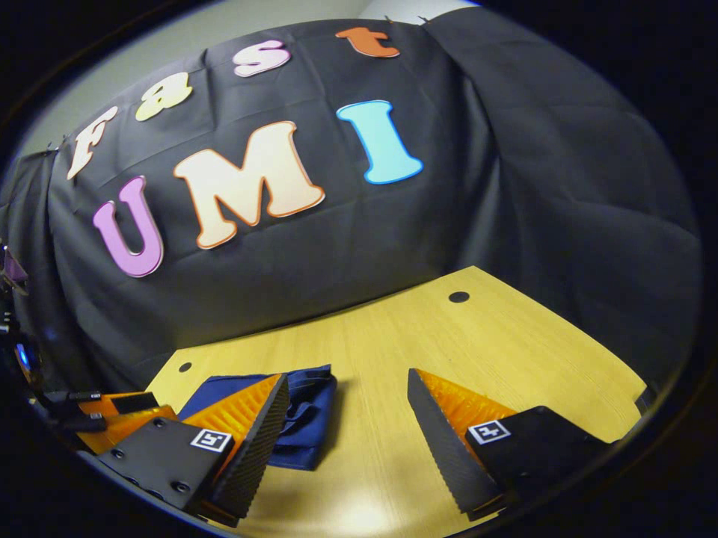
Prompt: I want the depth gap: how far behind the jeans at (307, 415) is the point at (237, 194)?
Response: 259 millimeters

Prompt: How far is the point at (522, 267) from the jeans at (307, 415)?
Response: 888 millimeters

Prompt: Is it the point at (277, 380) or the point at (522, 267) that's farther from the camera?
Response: the point at (522, 267)

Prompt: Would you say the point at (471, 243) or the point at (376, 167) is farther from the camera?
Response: the point at (471, 243)

